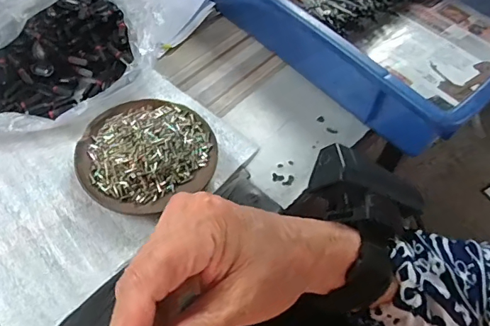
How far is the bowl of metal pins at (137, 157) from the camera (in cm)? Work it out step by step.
Opposite edges: (73, 157), (218, 157)
Physical size ≈ 12.2 cm
Apparent size = 218 - 73 = 145 px
Focal length ≈ 450 px
Distance from the camera = focal length · physical size / apparent size = 450 · 12.2 / 145 = 37.9 cm
